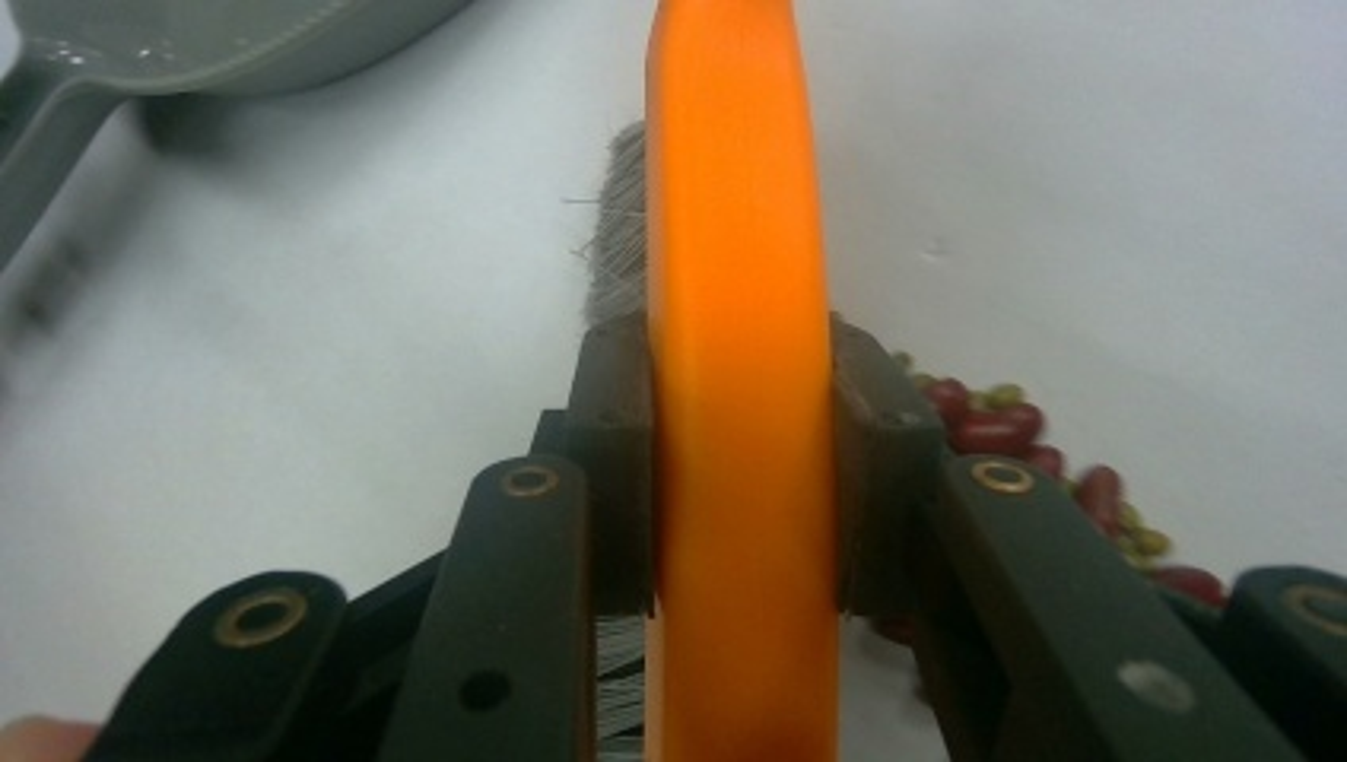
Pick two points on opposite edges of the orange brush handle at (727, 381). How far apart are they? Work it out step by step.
Physical span ≈ 2.1 cm
Endpoints: (656, 381), (827, 381)
Apparent span = 827 - 656 = 171 px
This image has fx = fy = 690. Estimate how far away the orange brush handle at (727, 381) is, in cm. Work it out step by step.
Depth = focal length × physical span / apparent span = 690 × 2.1 / 171 = 8.5 cm
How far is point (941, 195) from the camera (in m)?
0.137
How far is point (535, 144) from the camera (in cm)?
17.0
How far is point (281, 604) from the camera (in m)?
0.061
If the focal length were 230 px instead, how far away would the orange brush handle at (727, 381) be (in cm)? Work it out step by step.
Depth = focal length × physical span / apparent span = 230 × 2.1 / 171 = 2.8 cm
